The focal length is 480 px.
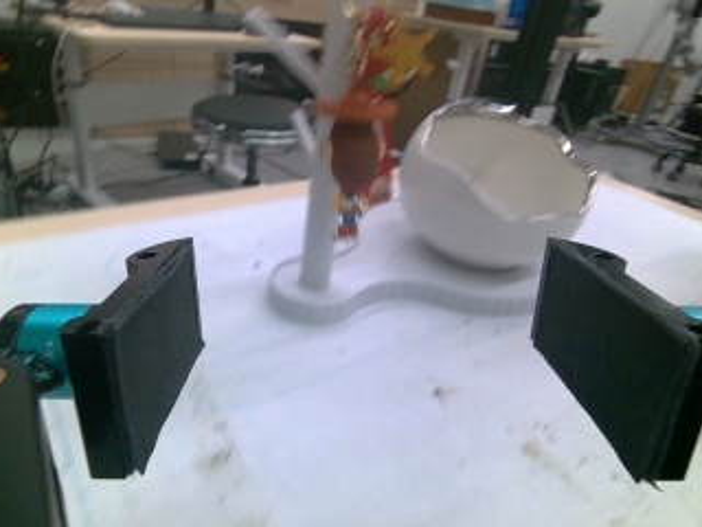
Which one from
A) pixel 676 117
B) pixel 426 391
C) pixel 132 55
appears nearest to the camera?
pixel 426 391

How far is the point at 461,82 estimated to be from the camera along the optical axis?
2.261 meters

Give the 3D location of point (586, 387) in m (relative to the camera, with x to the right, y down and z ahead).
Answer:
(0.043, 0.023, 0.090)

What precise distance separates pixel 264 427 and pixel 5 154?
4.981 feet

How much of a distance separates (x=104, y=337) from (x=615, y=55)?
4590mm

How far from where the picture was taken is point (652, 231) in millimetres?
524

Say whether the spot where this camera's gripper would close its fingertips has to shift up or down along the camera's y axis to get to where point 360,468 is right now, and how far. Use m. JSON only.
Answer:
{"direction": "down", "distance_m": 0.084}

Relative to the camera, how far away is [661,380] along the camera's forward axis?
72 millimetres

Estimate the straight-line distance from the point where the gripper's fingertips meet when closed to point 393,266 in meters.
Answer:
0.232

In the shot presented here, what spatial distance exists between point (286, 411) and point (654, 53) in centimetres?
468.6

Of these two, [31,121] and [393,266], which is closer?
[393,266]

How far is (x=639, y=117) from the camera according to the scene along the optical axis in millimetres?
3792

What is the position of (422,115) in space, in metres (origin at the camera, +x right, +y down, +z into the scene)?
(0.403, -0.848, 2.752)

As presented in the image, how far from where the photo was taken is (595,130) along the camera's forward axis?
375.9 cm

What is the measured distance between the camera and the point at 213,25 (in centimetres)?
145.2

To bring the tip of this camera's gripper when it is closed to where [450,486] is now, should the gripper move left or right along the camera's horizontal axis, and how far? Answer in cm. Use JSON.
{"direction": "right", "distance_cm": 4.0}

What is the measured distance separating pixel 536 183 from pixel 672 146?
383.8cm

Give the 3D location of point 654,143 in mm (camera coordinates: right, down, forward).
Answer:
(2222, -878, 3599)

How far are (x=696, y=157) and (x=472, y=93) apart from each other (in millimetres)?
1864

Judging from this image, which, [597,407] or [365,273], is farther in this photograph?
[365,273]

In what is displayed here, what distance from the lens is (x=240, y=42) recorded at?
141.3cm

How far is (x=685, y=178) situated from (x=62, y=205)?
356.4cm

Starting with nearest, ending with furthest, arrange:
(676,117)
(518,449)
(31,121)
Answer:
(518,449) → (31,121) → (676,117)

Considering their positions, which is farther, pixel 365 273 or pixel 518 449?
pixel 365 273

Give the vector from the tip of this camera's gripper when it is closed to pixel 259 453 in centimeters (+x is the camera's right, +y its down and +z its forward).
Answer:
(-4.4, 7.7, 9.6)

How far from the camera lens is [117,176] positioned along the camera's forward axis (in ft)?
6.481

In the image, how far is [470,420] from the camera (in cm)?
24.7
